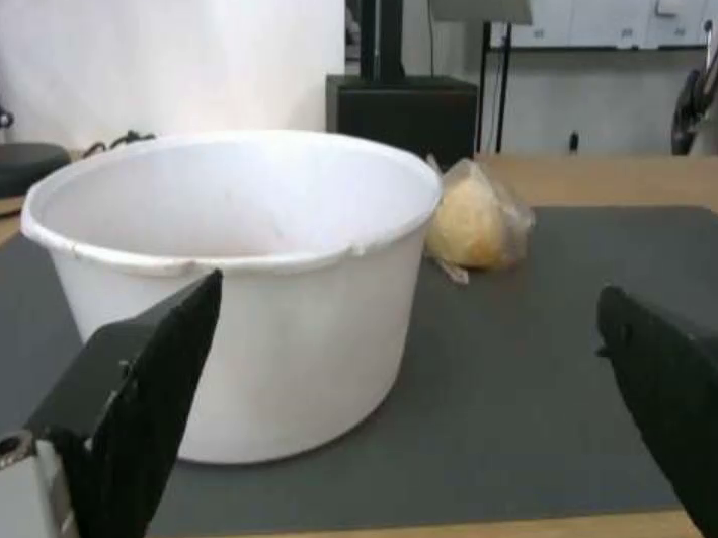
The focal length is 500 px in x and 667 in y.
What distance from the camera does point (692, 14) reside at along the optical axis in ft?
9.43

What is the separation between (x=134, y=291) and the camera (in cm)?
20.6

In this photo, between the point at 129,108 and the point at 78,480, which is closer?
the point at 78,480

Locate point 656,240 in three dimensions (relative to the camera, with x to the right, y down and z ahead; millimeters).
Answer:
(304, -22, 493)

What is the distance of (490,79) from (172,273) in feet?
9.80

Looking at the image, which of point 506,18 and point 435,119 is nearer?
point 435,119

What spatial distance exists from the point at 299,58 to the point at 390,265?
612 millimetres

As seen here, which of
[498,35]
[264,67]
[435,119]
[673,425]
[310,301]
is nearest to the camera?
[673,425]

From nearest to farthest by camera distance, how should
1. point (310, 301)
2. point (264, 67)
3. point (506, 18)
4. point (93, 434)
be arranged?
point (93, 434)
point (310, 301)
point (264, 67)
point (506, 18)

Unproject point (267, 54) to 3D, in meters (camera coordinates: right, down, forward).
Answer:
(-0.141, -0.250, 0.779)

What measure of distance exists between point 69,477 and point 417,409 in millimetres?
223

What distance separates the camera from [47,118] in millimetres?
784

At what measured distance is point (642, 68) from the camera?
10.271ft

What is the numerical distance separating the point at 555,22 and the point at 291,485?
3.04m

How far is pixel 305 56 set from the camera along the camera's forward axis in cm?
78.4

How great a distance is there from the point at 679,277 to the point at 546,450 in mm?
254

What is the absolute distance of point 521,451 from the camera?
0.25 metres

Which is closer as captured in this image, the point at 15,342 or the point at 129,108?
the point at 15,342

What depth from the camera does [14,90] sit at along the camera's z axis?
2.528 feet

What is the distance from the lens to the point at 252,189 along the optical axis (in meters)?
0.40

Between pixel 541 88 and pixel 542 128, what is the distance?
0.19 metres

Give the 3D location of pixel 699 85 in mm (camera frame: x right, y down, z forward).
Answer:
(1438, -581, 2054)

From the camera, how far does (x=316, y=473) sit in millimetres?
245
